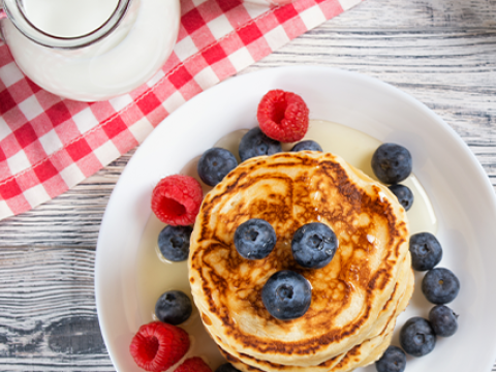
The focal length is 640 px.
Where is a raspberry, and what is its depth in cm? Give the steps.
Pixel: (283, 116)
Opposite edges: (265, 95), (302, 137)
Size in the image = √((302 - 265)² + (137 - 95)²) = 56 px
Real size ≈ 2.2 cm
Distance = focal length · real size / size in the image = 640 · 2.2 / 56 = 25.1 cm
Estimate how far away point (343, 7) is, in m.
0.28
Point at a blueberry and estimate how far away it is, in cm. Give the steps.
Pixel: (286, 295)
Opposite edges: (261, 293), (311, 296)
Size in the image = √((311 - 261)² + (296 - 293)²) = 50 px
Real size ≈ 1.6 cm
Distance = focal length · real size / size in the image = 640 · 1.6 / 50 = 20.5 cm
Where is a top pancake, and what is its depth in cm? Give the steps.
Pixel: (286, 212)
Opposite edges: (204, 321), (388, 191)
Size in the image = √((388 - 204)² + (321 - 191)²) = 225 px
Real size ≈ 8.0 cm
Distance = focal length · real size / size in the image = 640 · 8.0 / 225 = 22.8 cm
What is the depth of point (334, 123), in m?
0.27
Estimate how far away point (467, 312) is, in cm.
25.7
